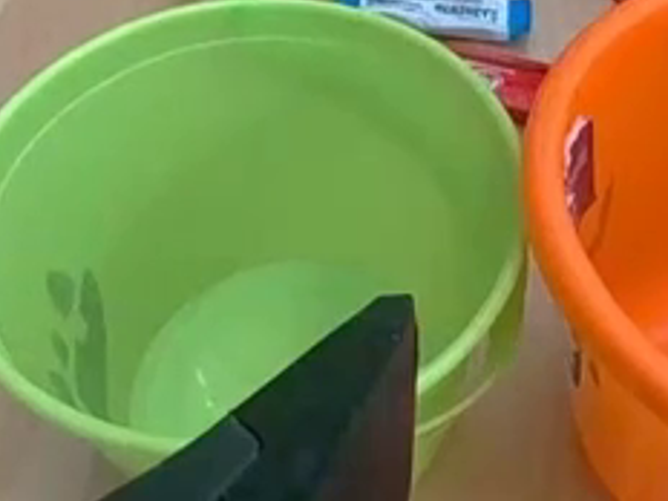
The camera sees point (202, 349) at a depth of 35 centimeters.
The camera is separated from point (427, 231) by 31 centimeters.
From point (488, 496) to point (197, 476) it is 26 centimeters.
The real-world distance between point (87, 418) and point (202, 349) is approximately 14 centimeters.
